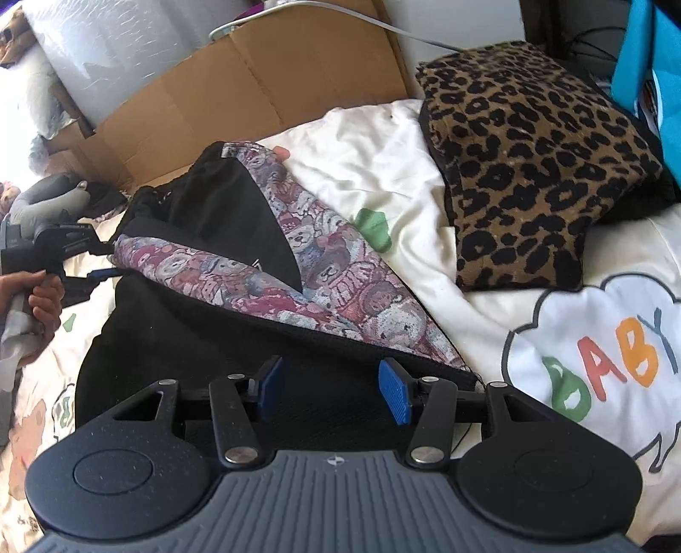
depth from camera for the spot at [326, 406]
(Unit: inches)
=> 7.0 inches.
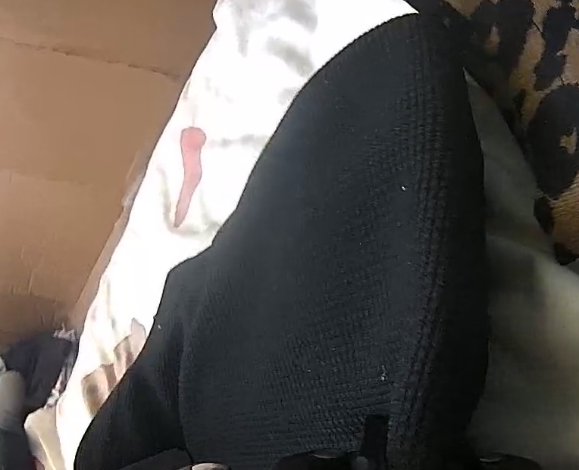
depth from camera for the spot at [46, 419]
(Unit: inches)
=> 28.5 inches.
